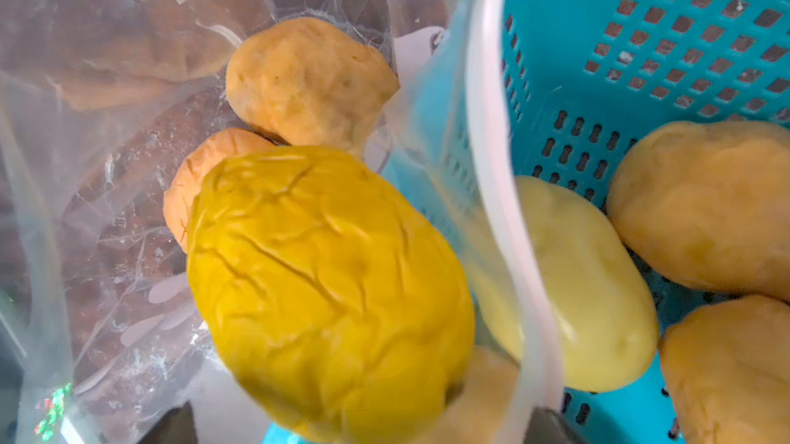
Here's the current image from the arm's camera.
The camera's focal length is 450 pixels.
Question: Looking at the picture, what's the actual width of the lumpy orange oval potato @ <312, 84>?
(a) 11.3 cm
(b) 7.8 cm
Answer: b

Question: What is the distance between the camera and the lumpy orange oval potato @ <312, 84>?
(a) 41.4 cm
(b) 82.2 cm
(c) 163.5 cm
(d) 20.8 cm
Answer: d

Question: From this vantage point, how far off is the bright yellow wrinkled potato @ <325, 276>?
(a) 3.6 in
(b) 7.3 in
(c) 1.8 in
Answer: a

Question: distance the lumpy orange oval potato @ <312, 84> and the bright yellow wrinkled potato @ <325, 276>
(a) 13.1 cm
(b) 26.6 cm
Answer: a

